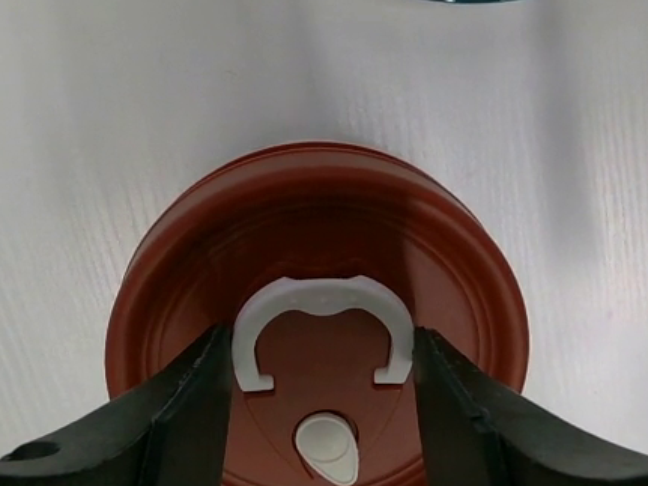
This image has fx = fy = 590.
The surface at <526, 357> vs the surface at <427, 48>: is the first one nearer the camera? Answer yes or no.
Yes.
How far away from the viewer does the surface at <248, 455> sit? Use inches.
6.3 inches.
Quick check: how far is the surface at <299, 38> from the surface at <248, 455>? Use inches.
5.4 inches.
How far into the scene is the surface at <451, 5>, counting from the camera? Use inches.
8.1 inches.
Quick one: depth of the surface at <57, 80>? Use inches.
7.9 inches.
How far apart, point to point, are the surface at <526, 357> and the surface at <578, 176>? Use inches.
3.6 inches.
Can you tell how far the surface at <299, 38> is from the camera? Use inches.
8.0 inches.
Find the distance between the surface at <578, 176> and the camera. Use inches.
8.7 inches.
